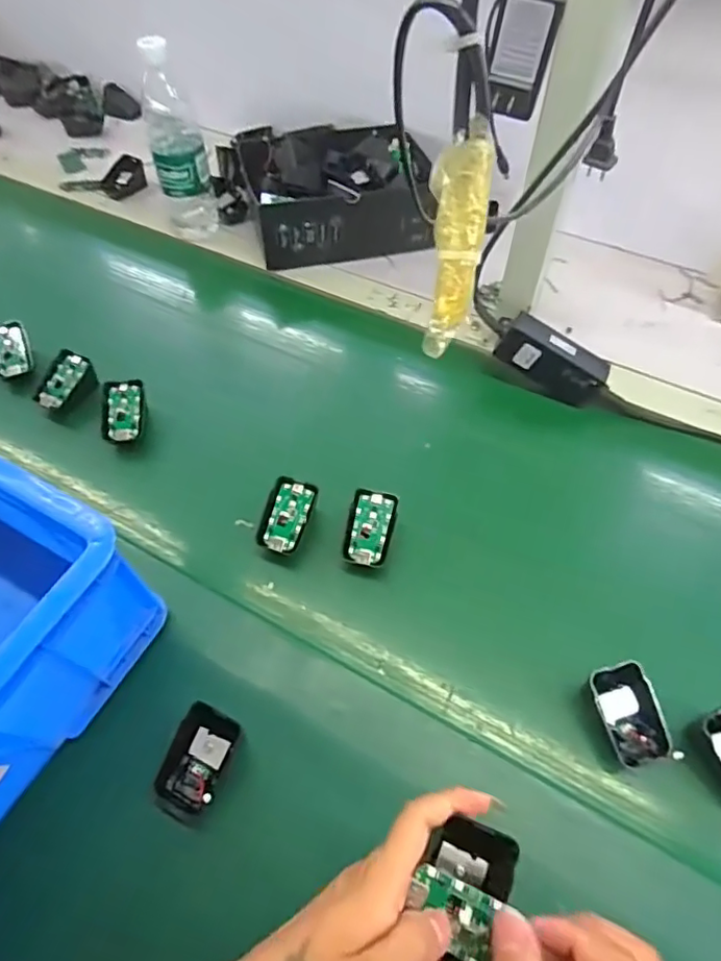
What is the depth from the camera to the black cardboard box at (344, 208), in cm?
79.4
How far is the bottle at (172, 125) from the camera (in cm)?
74.8
